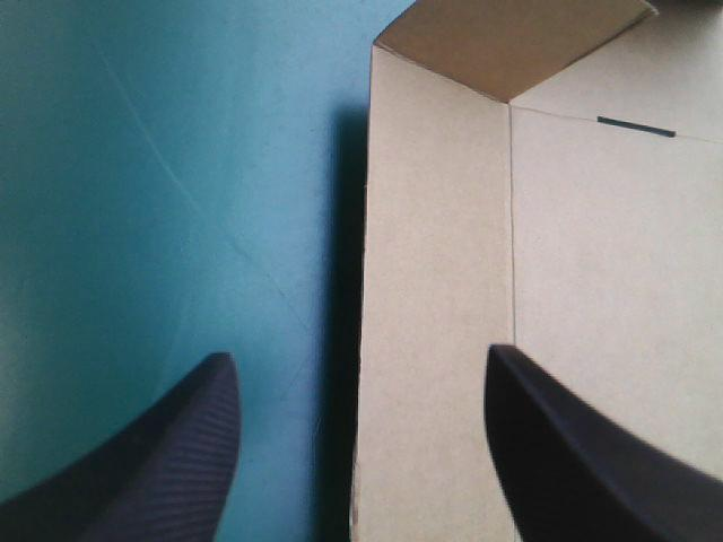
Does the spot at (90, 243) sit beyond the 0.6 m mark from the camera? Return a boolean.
false
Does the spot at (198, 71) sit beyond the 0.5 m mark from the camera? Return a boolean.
false
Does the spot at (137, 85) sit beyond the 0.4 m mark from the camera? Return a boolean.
false
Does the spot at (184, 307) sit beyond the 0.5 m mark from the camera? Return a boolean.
false
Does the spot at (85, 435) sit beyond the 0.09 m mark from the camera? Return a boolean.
true
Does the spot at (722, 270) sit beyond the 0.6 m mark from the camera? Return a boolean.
false
